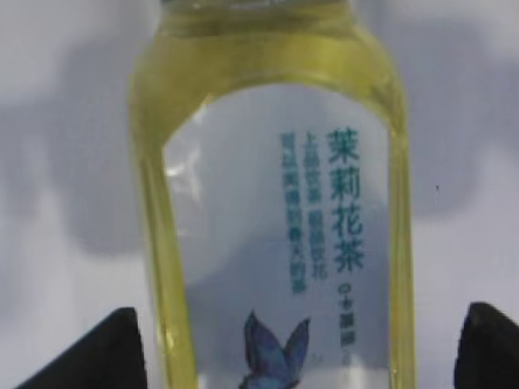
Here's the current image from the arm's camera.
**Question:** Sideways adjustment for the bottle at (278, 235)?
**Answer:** left by 0.4cm

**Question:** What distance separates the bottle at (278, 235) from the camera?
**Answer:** 11.0cm

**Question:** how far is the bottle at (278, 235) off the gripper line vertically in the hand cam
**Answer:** up by 2.2cm

